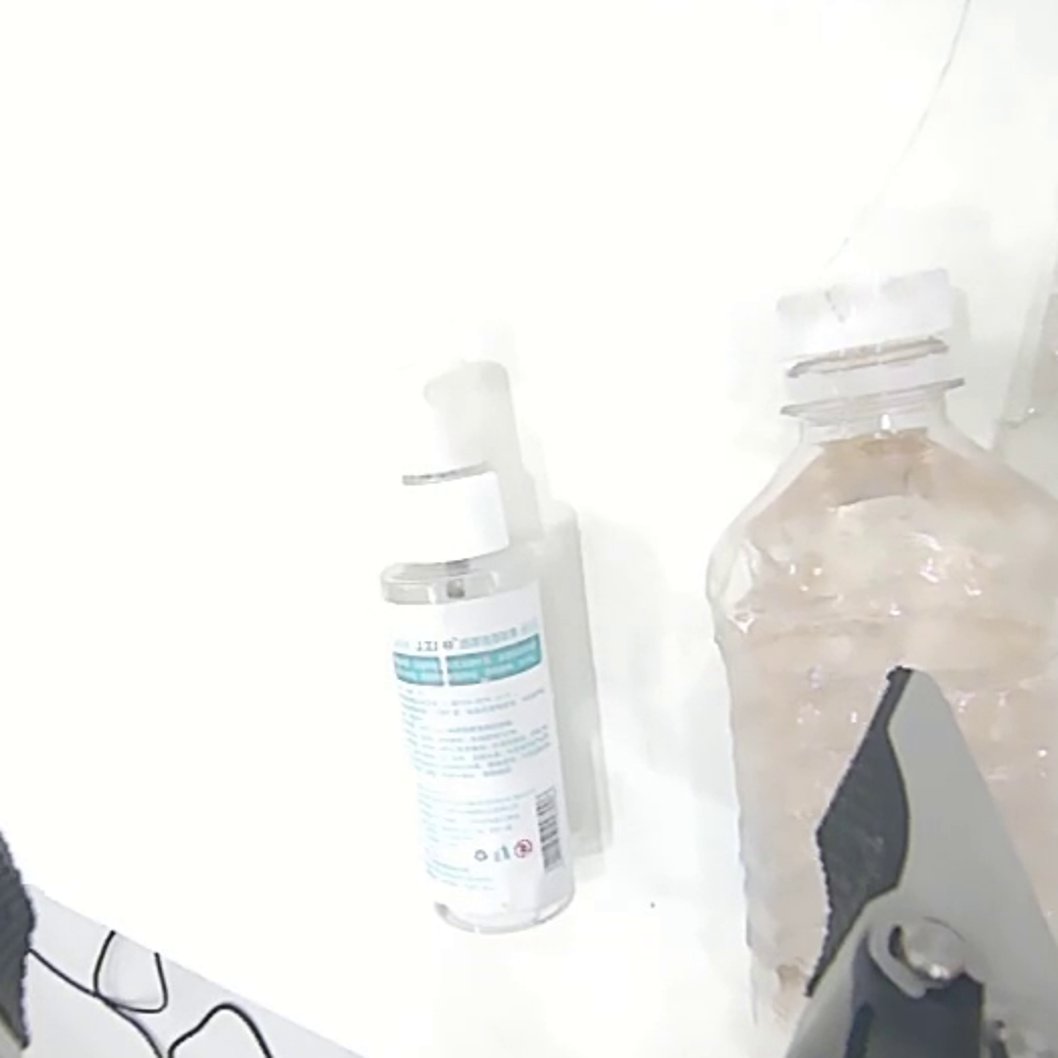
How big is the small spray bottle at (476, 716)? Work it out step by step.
Physical span ~ 13.1 cm
Opposite edges: (436, 404), (505, 931)
Apparent span = sqrt((505 - 436)**2 + (931 - 404)**2) = 531 px
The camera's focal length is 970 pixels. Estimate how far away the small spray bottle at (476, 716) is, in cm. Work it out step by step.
Distance from the camera = focal length * physical span / apparent span = 970 * 13.1 / 531 = 23.9 cm
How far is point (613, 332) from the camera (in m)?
0.226
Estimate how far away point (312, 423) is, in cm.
26.7
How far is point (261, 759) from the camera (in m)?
0.308
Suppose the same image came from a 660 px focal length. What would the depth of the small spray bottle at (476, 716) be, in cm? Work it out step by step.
Distance from the camera = focal length * physical span / apparent span = 660 * 13.1 / 531 = 16.3 cm
